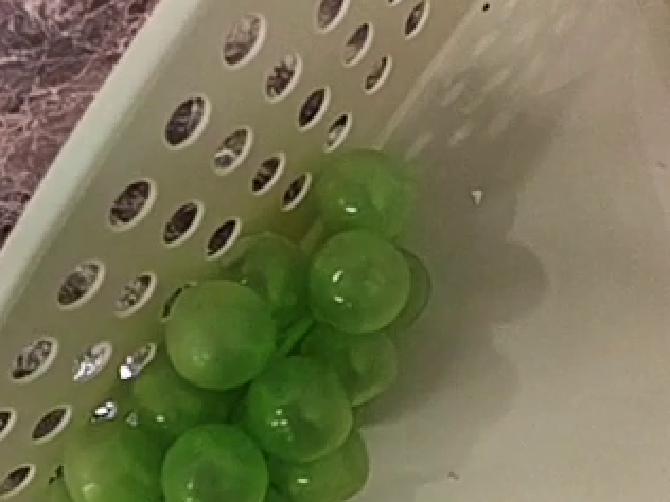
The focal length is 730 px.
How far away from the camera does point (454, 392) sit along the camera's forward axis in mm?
156

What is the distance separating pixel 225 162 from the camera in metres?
0.12

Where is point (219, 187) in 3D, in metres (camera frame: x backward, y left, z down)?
(-0.123, 0.020, -0.011)

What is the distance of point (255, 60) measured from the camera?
0.11 metres

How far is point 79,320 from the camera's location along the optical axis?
11.1 centimetres

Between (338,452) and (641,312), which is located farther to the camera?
(641,312)

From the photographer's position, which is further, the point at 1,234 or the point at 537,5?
the point at 1,234

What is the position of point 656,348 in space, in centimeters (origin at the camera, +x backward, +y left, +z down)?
(-14.6, -7.0, 1.9)

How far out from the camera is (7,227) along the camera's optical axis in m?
0.20

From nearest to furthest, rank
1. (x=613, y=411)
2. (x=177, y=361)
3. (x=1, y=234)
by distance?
(x=177, y=361), (x=613, y=411), (x=1, y=234)

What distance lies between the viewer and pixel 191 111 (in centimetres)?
10.5

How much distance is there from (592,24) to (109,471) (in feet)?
0.46

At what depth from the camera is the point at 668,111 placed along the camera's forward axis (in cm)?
15.1

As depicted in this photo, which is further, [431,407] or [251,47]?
[431,407]

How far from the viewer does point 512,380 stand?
0.15 meters

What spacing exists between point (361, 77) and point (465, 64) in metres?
0.04

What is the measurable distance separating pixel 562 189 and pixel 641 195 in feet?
0.06

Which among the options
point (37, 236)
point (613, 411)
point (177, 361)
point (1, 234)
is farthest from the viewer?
point (1, 234)

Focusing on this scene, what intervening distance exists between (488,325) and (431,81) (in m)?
0.06

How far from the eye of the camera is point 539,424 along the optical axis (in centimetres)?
15.0

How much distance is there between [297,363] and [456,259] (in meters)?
0.05

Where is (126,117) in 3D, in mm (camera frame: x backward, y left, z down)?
(-94, 28, -18)

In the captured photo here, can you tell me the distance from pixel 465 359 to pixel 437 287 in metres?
0.02
